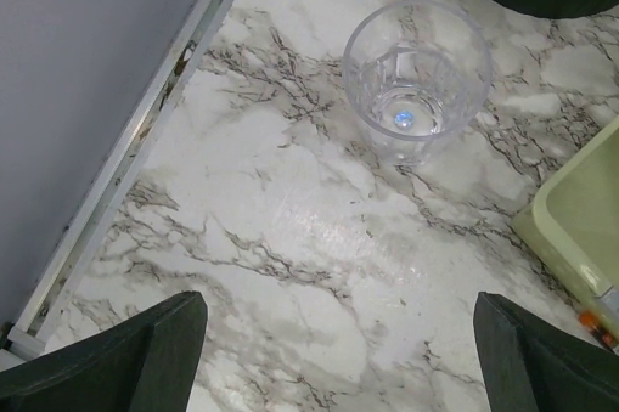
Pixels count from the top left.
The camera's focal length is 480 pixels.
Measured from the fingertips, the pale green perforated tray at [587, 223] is 262 mm away.
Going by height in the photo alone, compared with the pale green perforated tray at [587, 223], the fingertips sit lower.
